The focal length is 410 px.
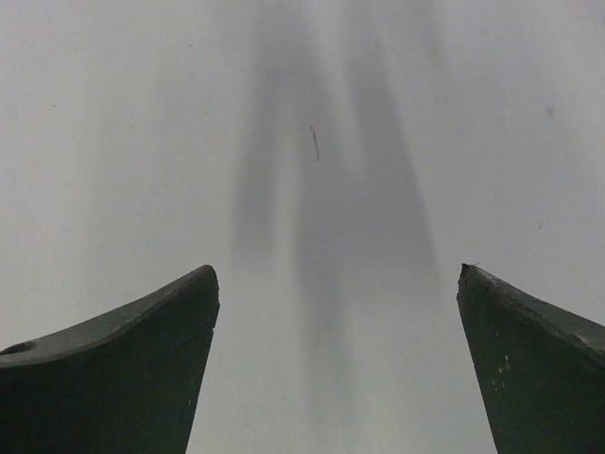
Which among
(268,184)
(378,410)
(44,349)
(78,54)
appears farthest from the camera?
(78,54)

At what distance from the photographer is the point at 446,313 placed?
0.649 ft

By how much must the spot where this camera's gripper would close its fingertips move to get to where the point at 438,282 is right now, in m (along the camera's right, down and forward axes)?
(0.057, 0.011, 0.055)

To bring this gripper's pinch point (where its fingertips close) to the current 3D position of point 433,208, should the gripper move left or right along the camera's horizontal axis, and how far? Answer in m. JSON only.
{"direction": "right", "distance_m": 0.059}

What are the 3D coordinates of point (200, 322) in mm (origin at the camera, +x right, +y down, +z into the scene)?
(-32, 30, 132)

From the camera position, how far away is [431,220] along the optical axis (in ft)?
0.711

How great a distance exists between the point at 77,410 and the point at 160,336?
3.1 cm

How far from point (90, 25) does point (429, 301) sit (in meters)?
0.316

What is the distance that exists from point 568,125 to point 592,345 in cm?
19.6

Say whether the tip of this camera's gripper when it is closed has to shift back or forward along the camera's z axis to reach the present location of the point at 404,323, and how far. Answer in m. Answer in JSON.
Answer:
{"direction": "forward", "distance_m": 0.051}

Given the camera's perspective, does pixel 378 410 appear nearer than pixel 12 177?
Yes

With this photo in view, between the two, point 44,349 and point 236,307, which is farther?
point 236,307

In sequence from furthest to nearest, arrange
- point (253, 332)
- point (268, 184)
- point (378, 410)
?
point (268, 184), point (253, 332), point (378, 410)

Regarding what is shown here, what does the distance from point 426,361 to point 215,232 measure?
0.134m

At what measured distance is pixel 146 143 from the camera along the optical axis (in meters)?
0.269

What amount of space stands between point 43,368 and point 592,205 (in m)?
0.242

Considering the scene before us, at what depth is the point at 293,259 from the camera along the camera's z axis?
22.3cm

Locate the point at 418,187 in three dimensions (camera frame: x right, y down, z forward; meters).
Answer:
(0.066, -0.022, 0.225)

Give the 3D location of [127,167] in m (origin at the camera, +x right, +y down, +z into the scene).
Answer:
(-0.109, -0.037, 0.265)

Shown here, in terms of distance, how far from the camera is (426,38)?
263mm

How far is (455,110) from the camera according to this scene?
23.9 centimetres

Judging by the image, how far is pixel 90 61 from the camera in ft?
1.001

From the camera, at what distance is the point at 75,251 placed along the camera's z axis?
24.8 centimetres

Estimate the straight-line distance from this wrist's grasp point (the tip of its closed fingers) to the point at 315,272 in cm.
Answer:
6.9

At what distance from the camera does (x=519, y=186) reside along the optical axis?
215mm

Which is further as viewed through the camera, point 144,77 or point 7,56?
point 7,56
